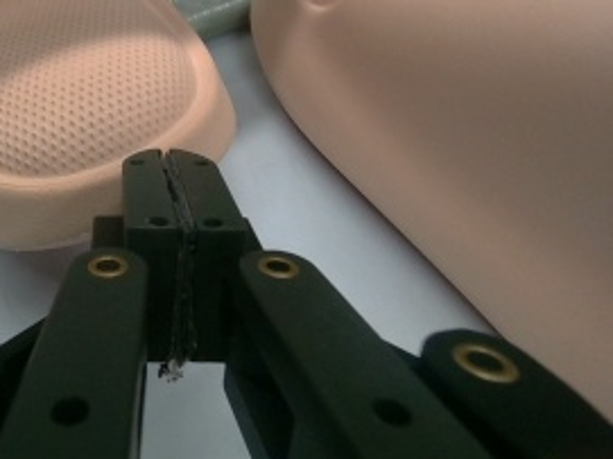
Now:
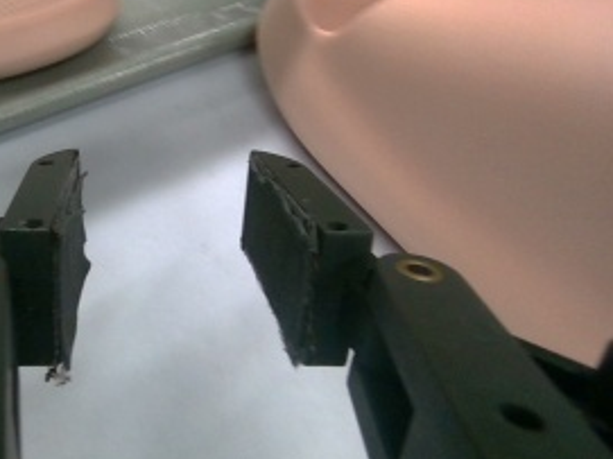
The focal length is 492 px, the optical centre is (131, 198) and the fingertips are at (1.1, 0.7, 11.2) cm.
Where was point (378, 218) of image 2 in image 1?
[375, 200]
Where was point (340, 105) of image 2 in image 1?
[334, 84]
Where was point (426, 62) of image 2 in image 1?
[421, 32]
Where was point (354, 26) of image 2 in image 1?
out of view
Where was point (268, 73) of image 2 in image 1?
[261, 55]
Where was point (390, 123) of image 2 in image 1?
[385, 100]
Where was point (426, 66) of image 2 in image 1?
[421, 37]
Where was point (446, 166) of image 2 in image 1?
[442, 142]
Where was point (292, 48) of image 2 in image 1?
[285, 27]
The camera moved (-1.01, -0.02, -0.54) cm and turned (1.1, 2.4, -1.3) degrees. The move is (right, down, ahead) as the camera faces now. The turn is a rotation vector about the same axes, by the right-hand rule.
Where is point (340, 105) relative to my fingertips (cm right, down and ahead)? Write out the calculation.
Same point in image 1: (334, 84)
Lens distortion: small
With the camera's turn undone = (334, 84) rotated by (-1.1, -2.4, 1.3) degrees = (312, 100)
Disparity in x = 312 - 340 = -28 px
Pixels from centre = 312 - 131 = 181 px
Depth = (focal length * move right - pixels from centre * move ahead) / disparity = (492 * (-1.01) - 181 * (-0.54)) / (-28) = (-496.92 - (-97.74)) / (-28) = -399.18 / (-28) = 14.3 cm
Right of the camera = (x - centre x) * depth / focal length = (340 - 131) * 14.3 / 492 = 6.1 cm
Down from the camera = (y - centre y) * depth / focal length = (105 - 198) * 14.3 / 492 = -2.7 cm
Offset = (right, down, depth) - fingertips = (6.1, -2.7, 14.3) - (1.1, 0.7, 11.2) = (5.0, -3.4, 3.1) cm
Is that point where the fingertips would close? no
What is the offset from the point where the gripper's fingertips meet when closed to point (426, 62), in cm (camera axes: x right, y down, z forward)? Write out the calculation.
Same point in image 1: (421, 32)
Lens distortion: small
With the camera's turn undone = (421, 32) rotated by (-1.1, -2.4, 1.3) degrees = (396, 52)
Disparity in x = 396 - 426 = -30 px
Pixels from centre = 396 - 131 = 265 px
Depth = (focal length * move right - pixels from centre * move ahead) / disparity = (492 * (-1.01) - 265 * (-0.54)) / (-30) = (-496.92 - (-143.1)) / (-30) = -353.82 / (-30) = 11.8 cm
Right of the camera = (x - centre x) * depth / focal length = (426 - 131) * 11.8 / 492 = 7.1 cm
Down from the camera = (y - centre y) * depth / focal length = (62 - 198) * 11.8 / 492 = -3.3 cm
Offset = (right, down, depth) - fingertips = (7.1, -3.3, 11.8) - (1.1, 0.7, 11.2) = (6.0, -4.0, 0.6) cm
Is that point where the fingertips would close? no
